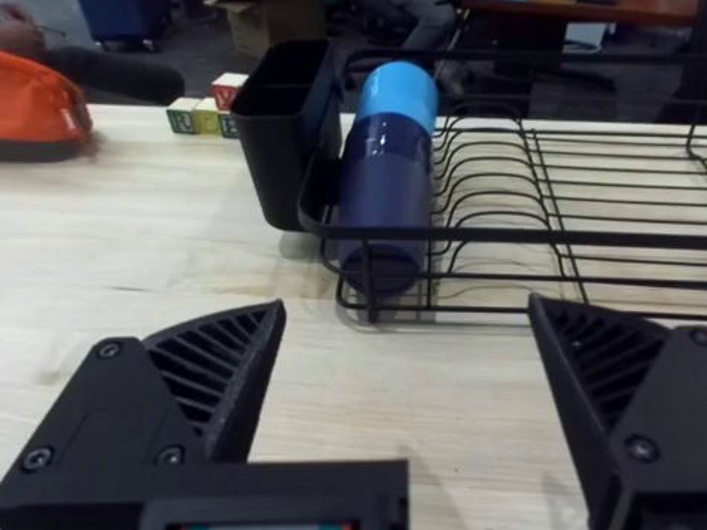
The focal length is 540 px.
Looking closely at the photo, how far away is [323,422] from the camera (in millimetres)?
332

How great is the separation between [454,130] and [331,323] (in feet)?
0.999

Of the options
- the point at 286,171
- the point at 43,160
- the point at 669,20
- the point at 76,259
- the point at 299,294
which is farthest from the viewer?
the point at 669,20

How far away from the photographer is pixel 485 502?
287 mm

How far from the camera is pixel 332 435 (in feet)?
1.063

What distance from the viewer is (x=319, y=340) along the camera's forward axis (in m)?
0.380

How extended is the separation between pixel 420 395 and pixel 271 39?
3.007 m

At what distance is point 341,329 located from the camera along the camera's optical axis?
38.6 centimetres

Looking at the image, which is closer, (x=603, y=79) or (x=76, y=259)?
(x=76, y=259)

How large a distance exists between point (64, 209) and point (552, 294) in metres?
0.436

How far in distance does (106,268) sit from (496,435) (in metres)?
0.327

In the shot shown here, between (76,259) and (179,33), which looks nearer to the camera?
(76,259)

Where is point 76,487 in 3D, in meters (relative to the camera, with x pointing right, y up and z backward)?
(-0.058, -0.047, -0.120)

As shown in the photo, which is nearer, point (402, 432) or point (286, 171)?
point (402, 432)

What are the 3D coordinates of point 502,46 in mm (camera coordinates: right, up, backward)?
(414, 608, -1478)

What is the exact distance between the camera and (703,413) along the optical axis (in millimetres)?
122

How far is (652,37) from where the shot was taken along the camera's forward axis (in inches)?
116.09

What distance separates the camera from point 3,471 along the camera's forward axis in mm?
323

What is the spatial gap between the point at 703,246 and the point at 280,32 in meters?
3.082

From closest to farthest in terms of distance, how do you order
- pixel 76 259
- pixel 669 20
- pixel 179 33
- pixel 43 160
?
1. pixel 76 259
2. pixel 43 160
3. pixel 669 20
4. pixel 179 33

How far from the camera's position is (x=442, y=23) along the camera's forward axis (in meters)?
2.169

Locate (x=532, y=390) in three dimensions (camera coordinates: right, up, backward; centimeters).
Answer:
(11.3, -8.0, -33.7)

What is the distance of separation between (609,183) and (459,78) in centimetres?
211.4
